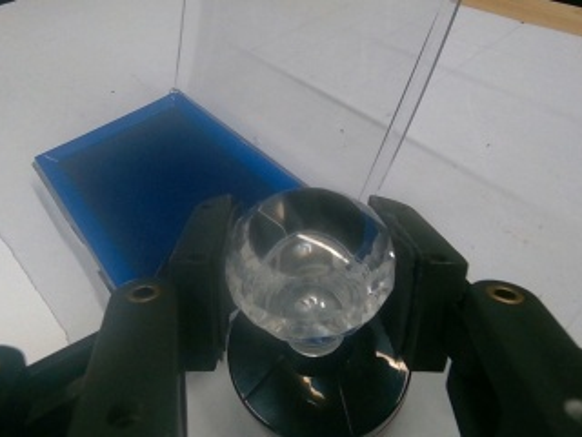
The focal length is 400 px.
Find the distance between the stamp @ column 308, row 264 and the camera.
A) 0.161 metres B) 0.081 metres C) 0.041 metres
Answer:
B) 0.081 metres
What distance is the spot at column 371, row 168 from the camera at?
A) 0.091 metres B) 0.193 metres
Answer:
B) 0.193 metres
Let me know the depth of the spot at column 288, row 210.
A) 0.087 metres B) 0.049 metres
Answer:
A) 0.087 metres
